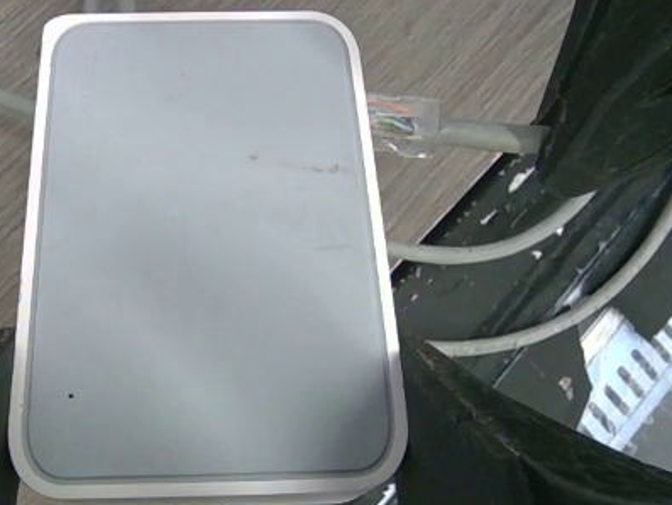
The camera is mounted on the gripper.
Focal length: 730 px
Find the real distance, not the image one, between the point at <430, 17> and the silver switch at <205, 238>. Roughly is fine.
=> 0.23 m
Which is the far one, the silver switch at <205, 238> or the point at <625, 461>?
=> the silver switch at <205, 238>
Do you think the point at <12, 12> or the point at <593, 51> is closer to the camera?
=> the point at <593, 51>
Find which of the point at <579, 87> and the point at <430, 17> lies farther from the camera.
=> the point at <430, 17>
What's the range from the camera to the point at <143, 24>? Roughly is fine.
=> 0.15 m
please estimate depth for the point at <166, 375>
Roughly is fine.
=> 0.13 m
